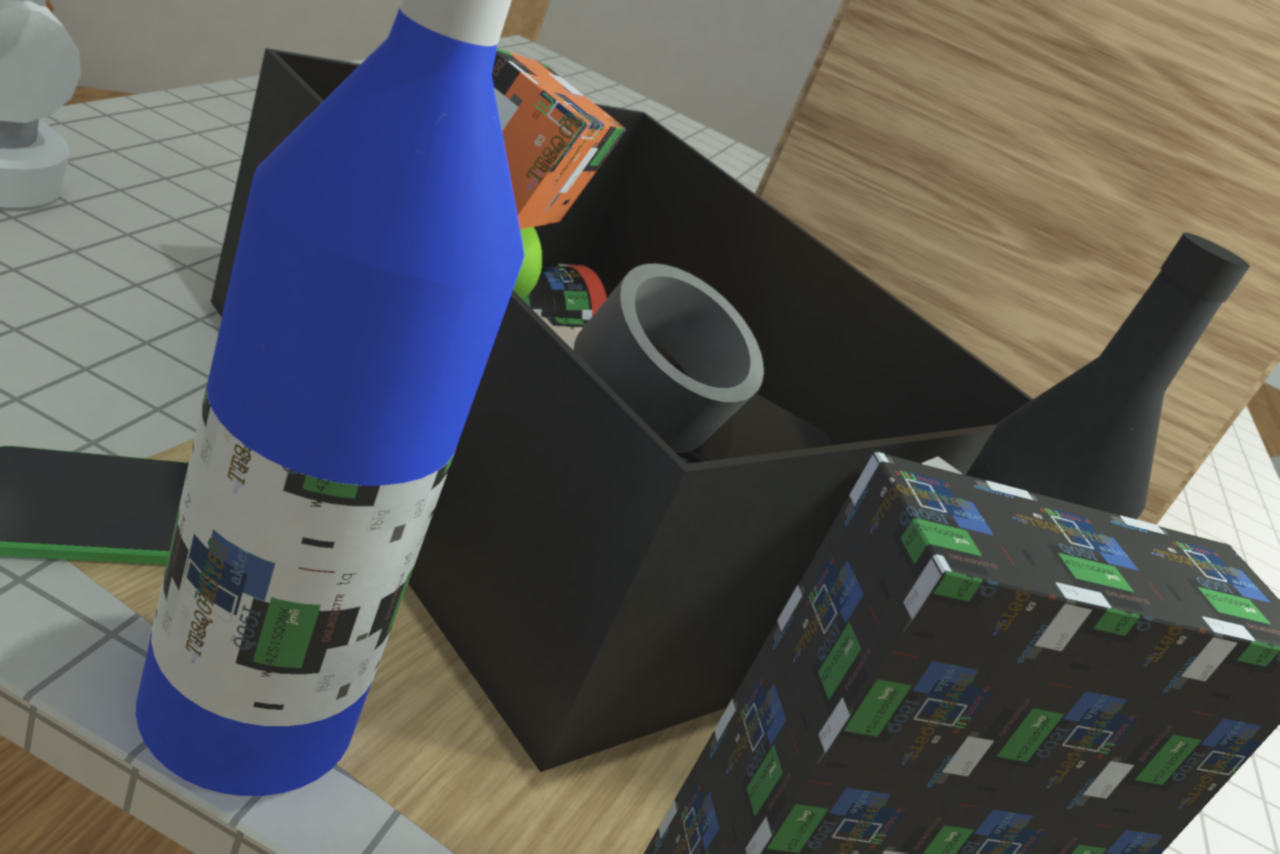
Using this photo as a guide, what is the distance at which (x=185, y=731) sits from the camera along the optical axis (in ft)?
1.397

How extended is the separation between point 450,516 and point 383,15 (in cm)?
283.9

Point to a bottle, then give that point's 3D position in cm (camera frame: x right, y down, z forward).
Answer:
(333, 406), at (-9.5, -0.6, 35.2)

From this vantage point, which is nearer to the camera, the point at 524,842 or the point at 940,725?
the point at 940,725

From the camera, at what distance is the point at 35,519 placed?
0.508m

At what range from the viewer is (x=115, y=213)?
78.2 centimetres

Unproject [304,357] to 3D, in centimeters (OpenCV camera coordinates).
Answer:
(-10.2, -2.1, 34.5)

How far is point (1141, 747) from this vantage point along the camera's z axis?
38.8cm

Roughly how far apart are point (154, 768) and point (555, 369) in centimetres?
22.1

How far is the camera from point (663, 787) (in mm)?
526

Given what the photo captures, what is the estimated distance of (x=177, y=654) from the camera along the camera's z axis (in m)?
0.415

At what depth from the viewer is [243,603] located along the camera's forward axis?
1.286 feet

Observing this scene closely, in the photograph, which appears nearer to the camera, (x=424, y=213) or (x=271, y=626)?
(x=424, y=213)

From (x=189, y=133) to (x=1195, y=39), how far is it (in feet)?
2.565

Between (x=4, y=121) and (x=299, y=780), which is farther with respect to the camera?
(x=4, y=121)

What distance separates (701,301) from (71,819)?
3.151ft

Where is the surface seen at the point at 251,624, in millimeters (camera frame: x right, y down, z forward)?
(-135, 69, 396)

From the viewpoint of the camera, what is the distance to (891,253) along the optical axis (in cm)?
93.3
